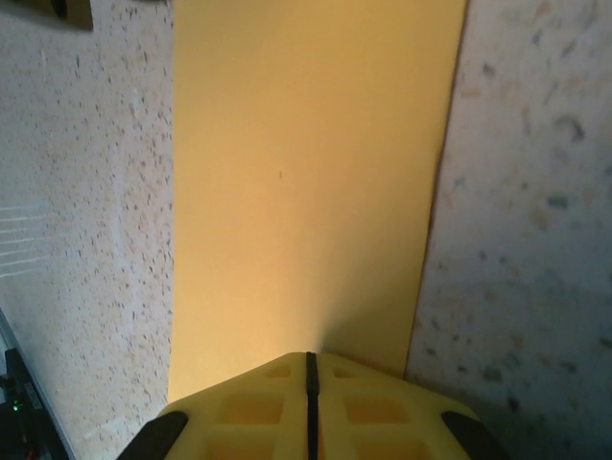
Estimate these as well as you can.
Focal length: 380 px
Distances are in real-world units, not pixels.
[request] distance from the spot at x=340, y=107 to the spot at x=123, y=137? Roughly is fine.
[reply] 11 cm
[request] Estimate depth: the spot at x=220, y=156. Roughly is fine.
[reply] 11 cm
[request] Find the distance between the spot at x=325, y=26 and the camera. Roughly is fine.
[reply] 8 cm
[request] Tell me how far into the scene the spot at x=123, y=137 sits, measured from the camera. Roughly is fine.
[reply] 16 cm
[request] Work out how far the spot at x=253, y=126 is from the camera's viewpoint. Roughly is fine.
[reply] 10 cm
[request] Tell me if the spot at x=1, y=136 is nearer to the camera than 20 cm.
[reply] no
